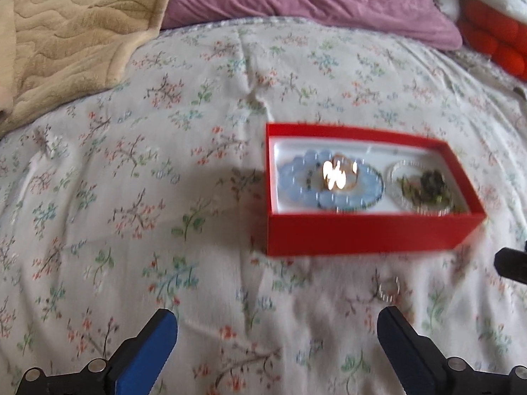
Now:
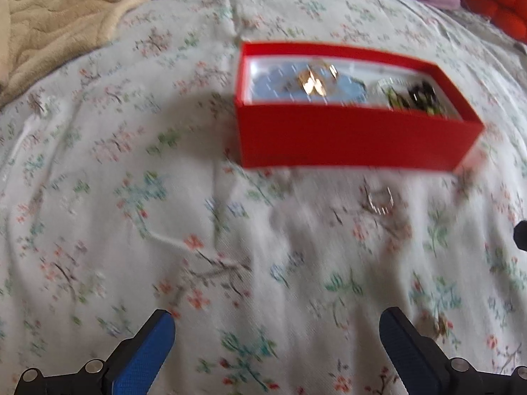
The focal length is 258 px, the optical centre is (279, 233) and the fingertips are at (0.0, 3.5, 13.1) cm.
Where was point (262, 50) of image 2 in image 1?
[284, 131]
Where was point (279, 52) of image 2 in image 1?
[301, 133]
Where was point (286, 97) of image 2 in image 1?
[310, 197]
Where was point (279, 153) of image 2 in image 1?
[302, 247]
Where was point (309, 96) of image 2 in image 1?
[332, 193]
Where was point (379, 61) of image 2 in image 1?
[394, 142]
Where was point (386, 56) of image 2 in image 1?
[400, 136]
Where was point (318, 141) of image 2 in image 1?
[338, 240]
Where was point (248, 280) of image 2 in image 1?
[278, 367]
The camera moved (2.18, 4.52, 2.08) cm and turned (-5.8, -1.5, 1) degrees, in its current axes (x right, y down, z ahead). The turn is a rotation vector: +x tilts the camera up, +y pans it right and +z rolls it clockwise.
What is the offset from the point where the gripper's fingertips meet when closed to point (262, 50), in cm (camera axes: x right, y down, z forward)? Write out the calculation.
In image 1: (284, 131)
Lens distortion: too large to triangulate
Estimated depth: about 17.1 cm
Right of the camera: about -1.3 cm
Down from the camera: about -14.8 cm
Offset = (right, down, depth) - fingertips = (-1.3, -14.8, 17.1) - (0.0, 3.5, 13.1) = (-1.3, -18.3, 4.0) cm
Between the fingers? no
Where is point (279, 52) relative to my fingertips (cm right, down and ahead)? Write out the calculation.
In image 1: (301, 133)
Lens distortion: too large to triangulate
Estimated depth: about 17.4 cm
Right of the camera: about 0.1 cm
Down from the camera: about -14.8 cm
Offset = (right, down, depth) - fingertips = (0.1, -14.8, 17.4) - (0.0, 3.5, 13.1) = (0.1, -18.3, 4.3) cm
Between the fingers? no
